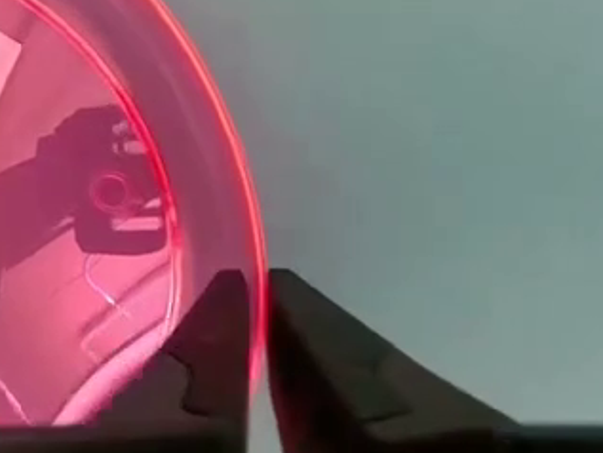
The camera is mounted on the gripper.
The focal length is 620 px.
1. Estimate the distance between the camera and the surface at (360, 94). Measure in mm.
111
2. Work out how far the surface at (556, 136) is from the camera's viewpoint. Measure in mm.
114
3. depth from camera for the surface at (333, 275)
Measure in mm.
123
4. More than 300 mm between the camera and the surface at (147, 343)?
No.
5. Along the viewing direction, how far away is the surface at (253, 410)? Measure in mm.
132
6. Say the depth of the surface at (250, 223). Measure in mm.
119
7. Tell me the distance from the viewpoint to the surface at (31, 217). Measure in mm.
122
